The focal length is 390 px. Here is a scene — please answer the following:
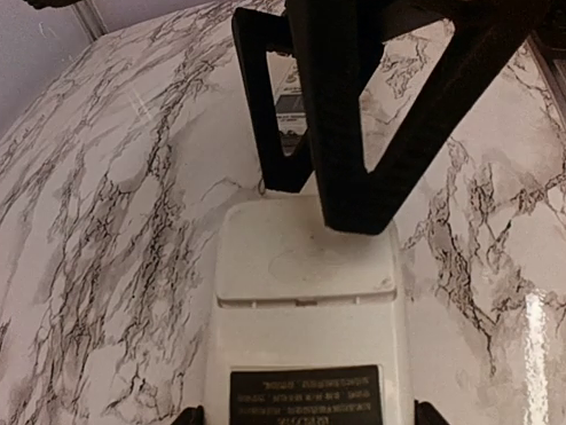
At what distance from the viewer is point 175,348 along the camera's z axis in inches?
7.48

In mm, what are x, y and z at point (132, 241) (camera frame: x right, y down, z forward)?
(-103, 19, 252)

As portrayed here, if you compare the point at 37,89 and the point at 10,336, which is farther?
the point at 37,89

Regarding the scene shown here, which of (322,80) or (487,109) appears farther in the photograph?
(487,109)

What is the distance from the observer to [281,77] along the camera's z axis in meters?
0.29

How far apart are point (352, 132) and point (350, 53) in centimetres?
1.7

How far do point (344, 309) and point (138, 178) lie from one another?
246 millimetres

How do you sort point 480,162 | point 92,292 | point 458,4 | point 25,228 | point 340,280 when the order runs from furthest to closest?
1. point 25,228
2. point 92,292
3. point 480,162
4. point 340,280
5. point 458,4

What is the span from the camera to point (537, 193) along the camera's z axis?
0.19m

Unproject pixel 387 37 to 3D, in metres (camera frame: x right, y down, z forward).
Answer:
(0.043, -0.074, 0.148)

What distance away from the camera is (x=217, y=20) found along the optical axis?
49.8cm

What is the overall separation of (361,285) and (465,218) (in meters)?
0.12

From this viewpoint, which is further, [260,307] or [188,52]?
[188,52]

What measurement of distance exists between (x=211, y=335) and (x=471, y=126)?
0.22m

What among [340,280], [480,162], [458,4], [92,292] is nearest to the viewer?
[458,4]

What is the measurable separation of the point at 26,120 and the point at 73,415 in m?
0.50

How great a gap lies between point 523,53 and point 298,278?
308 mm

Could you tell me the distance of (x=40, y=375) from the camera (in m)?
0.20

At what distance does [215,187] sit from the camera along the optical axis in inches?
10.30

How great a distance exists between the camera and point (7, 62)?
52.4 centimetres

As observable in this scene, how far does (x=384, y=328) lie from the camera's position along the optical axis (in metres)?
0.09

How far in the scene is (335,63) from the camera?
7.4cm

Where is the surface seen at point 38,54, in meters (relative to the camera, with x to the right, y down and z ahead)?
(-0.454, -0.293, 0.581)
